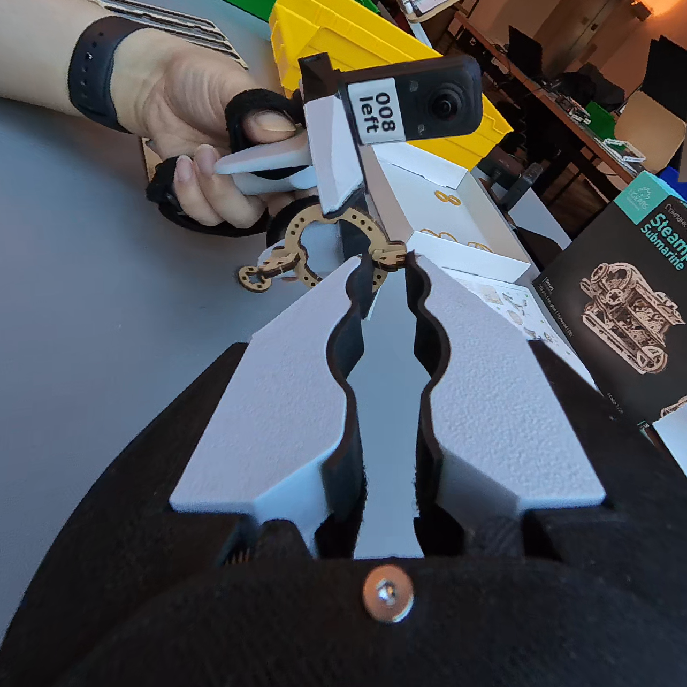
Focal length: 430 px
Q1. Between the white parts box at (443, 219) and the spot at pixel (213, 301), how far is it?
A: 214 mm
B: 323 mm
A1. B

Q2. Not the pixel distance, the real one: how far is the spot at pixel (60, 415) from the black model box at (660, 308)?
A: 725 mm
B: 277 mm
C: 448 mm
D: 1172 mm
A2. C

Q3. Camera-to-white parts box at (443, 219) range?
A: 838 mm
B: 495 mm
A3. B

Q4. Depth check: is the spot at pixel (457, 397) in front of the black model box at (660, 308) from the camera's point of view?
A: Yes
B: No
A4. A

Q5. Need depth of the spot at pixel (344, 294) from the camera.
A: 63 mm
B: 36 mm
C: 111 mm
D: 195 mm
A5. C

